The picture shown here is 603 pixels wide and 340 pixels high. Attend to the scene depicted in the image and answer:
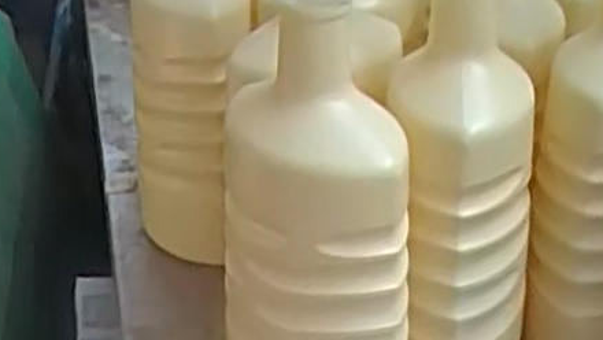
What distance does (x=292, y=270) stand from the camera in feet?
1.356

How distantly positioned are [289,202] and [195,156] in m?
0.180

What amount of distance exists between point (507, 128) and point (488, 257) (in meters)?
0.064

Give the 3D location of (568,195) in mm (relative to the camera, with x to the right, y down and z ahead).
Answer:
(127, 12, 452)

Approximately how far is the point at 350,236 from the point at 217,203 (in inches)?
7.84

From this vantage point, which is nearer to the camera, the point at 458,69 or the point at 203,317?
the point at 458,69

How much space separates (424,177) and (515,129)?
4.8cm

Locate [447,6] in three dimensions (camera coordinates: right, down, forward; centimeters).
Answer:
(6.4, -7.1, 41.0)

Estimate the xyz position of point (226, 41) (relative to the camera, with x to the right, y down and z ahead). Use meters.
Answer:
(-0.040, -0.069, 0.512)

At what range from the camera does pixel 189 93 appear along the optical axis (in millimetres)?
538

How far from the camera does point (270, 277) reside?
0.422 m

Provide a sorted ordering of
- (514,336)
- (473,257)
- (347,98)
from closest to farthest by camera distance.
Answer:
(347,98)
(473,257)
(514,336)

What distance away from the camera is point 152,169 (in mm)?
579

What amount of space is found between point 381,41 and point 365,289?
139mm

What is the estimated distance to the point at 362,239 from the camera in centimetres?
39.7

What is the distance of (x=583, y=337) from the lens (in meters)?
0.489

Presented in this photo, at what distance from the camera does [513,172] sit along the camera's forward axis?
0.431m

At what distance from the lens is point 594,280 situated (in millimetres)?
473

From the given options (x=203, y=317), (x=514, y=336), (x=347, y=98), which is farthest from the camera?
(x=203, y=317)

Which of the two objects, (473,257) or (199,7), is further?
(199,7)

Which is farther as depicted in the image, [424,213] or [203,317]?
[203,317]

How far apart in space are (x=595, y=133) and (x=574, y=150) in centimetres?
1.4

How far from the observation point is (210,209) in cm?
58.5
